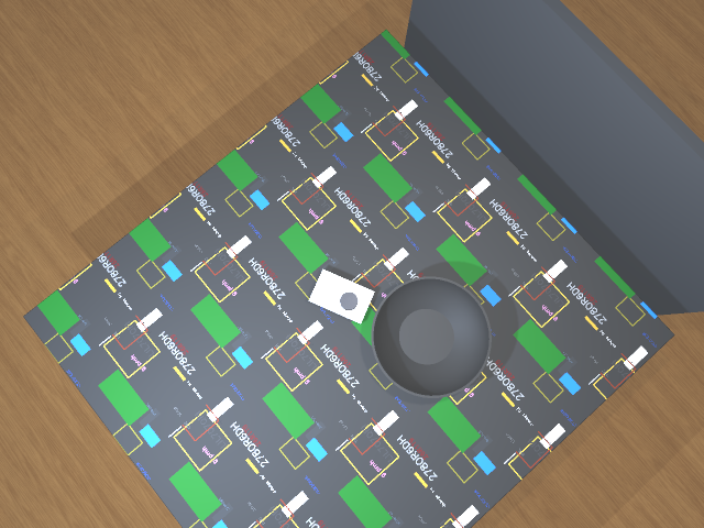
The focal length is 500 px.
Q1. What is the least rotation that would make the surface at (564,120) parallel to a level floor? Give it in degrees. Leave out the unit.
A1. 90

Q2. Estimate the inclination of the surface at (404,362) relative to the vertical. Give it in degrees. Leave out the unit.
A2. 57

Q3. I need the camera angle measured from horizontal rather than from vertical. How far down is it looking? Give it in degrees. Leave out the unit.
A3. 81

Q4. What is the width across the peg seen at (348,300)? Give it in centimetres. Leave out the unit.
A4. 3

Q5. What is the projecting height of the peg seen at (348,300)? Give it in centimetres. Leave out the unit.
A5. 3

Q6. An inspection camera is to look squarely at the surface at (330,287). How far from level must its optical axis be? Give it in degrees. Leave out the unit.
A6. 90

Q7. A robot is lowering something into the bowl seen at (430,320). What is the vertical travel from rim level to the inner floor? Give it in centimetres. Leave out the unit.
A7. 5

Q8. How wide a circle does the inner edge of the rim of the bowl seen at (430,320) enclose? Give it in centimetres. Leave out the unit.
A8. 20

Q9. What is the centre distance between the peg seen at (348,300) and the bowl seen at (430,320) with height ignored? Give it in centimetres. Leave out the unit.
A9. 16

